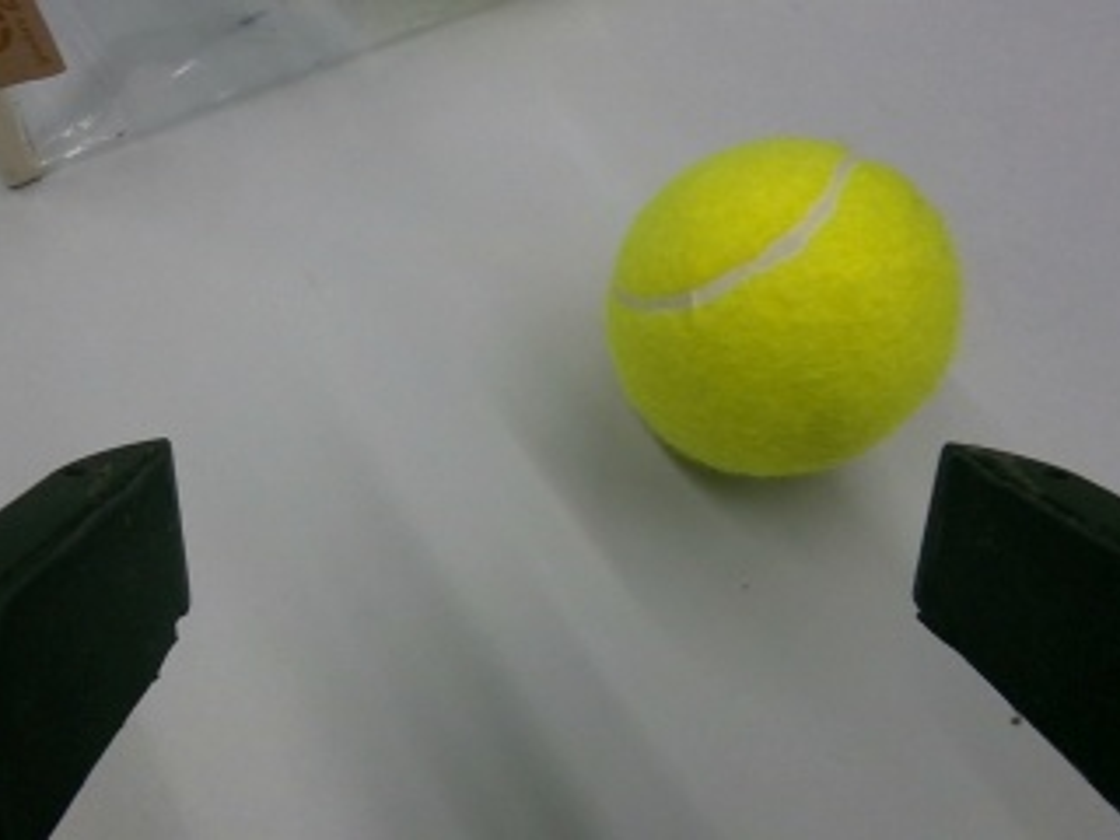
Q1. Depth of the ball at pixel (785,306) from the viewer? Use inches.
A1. That's 4.9 in.

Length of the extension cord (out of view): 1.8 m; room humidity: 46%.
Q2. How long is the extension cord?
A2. 1.8 m.

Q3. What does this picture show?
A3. A bright yellow-green ball with a pale curved seam sits on a pale surface between two dark gripper fingers, with part of a clear plastic package at the upper left.

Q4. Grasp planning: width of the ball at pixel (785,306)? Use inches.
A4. Somewhere near 2.4 in.

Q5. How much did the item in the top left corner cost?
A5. The photo can't show its price.

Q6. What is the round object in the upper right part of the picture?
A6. A tennis ball.

